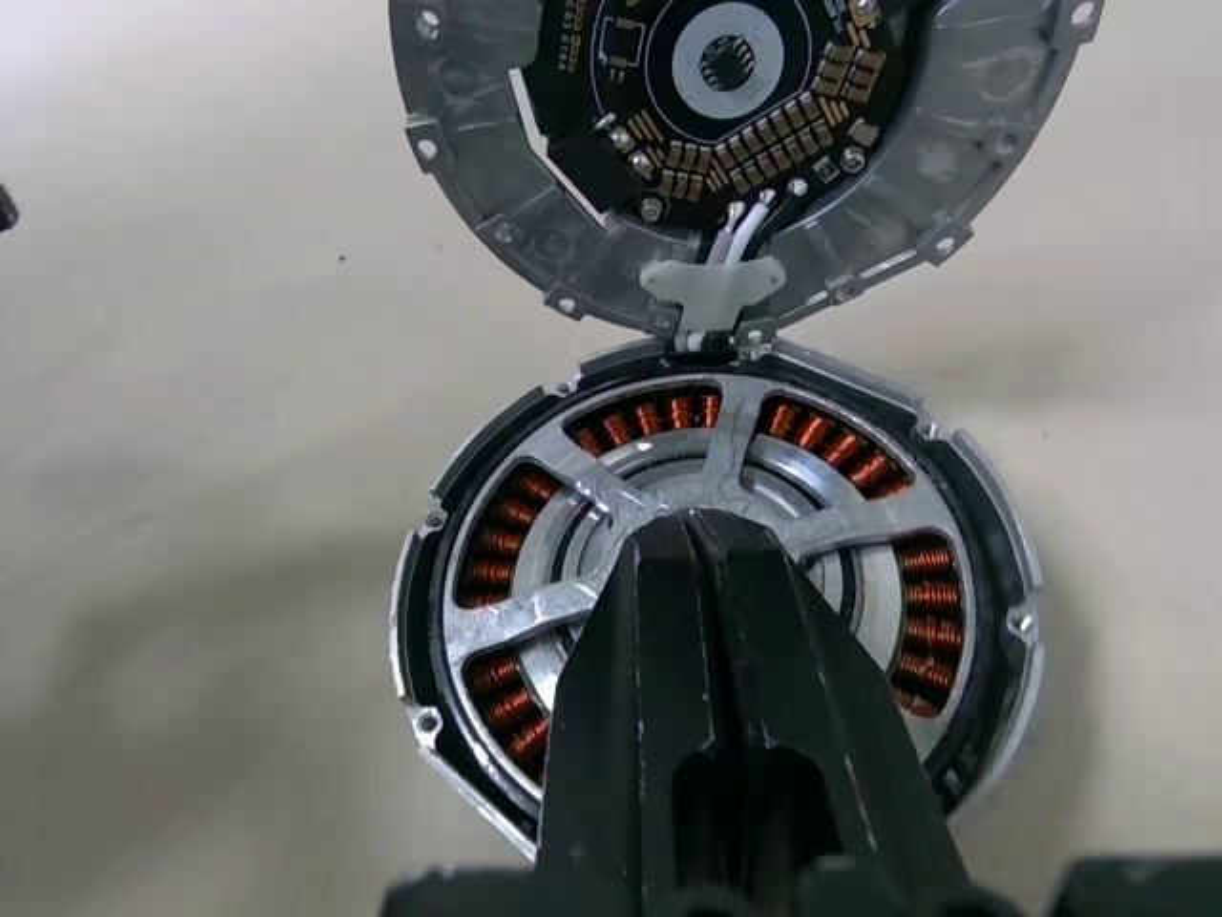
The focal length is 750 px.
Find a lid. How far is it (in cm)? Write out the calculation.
Location: (690, 167)
Endpoints: (428, 172), (1011, 172)
Apparent span = 1011 − 428 = 583 px
Actual span ≈ 8.0 cm
Distance from the camera = focal length × actual span / apparent span = 750 × 8.0 / 583 = 10.3 cm
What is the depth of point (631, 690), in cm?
6.6
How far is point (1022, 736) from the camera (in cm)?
9.2
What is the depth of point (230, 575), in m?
0.153
